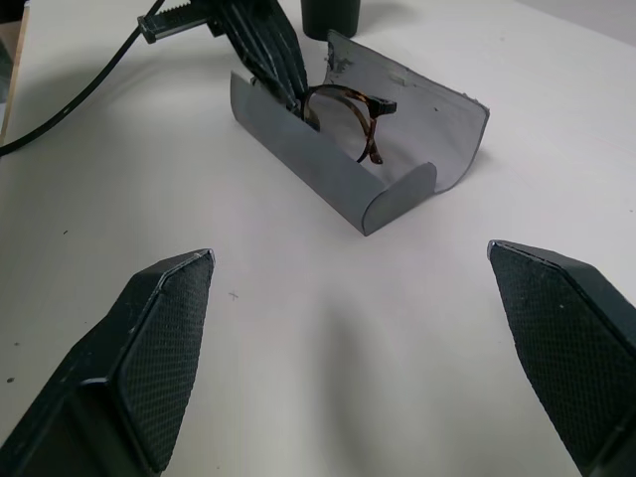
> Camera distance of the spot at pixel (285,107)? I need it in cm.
24.3cm.
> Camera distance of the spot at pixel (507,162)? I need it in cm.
25.9cm.
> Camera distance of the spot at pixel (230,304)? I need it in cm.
18.7cm.
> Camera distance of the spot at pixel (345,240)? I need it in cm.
21.6cm.
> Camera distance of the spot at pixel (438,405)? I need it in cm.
14.9cm.
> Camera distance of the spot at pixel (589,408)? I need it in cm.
6.5cm.
